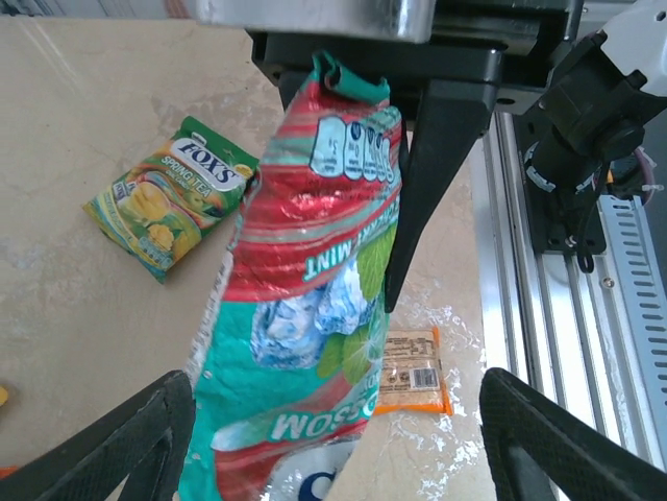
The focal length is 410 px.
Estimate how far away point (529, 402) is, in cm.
7.3
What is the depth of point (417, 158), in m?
0.123
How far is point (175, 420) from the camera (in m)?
0.085
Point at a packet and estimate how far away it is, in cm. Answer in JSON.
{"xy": [165, 204], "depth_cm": 41.4}
